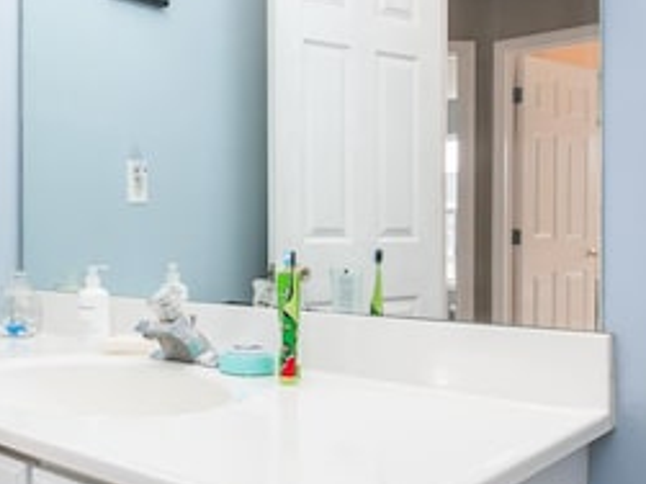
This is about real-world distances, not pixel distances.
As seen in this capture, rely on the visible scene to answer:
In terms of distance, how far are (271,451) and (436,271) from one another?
0.49 metres

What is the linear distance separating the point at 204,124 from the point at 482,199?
0.59 m

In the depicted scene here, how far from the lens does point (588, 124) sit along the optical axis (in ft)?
3.68

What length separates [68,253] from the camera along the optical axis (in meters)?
1.71

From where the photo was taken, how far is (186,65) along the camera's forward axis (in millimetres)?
1578

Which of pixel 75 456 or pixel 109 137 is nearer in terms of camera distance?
pixel 75 456

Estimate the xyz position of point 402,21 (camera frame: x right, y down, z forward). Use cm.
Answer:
(11, -34, 128)

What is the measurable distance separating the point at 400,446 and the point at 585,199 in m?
0.45

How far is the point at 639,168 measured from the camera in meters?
1.08

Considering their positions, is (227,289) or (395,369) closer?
(395,369)

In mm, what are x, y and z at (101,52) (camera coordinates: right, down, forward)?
(-494, -422, 1690)

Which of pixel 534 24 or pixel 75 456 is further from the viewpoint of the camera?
pixel 534 24

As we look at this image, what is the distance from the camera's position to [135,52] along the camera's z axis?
166 centimetres

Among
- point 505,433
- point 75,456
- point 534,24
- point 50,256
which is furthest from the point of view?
point 50,256

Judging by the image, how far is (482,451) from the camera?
87 cm

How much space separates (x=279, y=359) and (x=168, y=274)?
393mm

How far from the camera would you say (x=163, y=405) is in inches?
50.4

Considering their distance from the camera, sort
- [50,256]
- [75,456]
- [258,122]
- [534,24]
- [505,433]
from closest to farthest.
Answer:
[75,456]
[505,433]
[534,24]
[258,122]
[50,256]

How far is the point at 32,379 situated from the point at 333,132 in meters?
0.68

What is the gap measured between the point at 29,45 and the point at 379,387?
3.72 feet

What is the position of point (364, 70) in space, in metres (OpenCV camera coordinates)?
(0.06, -0.28, 1.32)

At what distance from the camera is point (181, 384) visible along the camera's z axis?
1258 mm

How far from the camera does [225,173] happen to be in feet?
4.94
